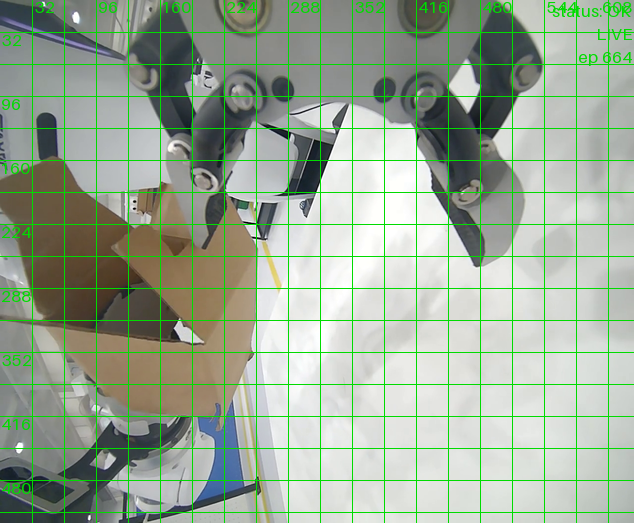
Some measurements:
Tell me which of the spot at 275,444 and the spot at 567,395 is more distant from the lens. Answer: the spot at 275,444
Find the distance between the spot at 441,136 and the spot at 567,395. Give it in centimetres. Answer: 16.6 centimetres
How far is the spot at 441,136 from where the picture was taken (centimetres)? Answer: 7.0 centimetres
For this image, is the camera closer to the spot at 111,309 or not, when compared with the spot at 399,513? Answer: yes
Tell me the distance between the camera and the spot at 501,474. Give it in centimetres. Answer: 14.8 centimetres
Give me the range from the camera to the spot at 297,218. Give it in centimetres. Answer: 200.7 centimetres
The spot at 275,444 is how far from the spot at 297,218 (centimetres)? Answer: 168.1 centimetres
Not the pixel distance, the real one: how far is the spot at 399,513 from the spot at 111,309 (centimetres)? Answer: 30.8 centimetres
